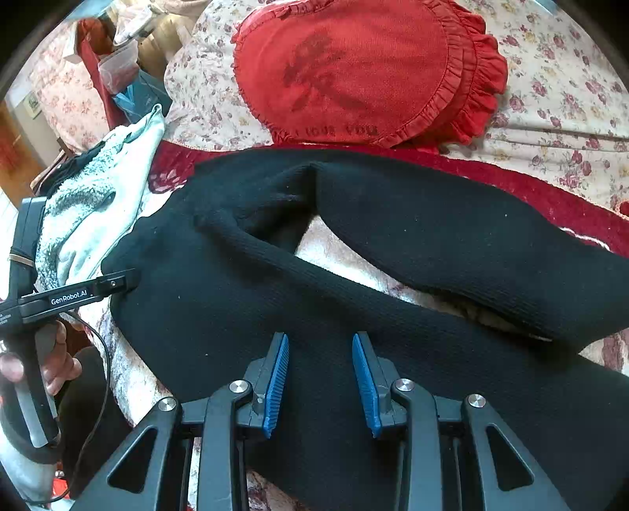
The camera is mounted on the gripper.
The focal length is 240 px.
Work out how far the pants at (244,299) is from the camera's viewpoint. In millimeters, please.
141 mm.
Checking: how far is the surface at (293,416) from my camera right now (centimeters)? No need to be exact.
10 cm.
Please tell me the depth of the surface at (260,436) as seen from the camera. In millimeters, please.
65 mm.
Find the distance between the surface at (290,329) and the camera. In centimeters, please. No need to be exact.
13 cm.
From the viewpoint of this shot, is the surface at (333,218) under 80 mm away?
No.
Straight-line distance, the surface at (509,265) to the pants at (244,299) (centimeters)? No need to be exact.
16 cm.
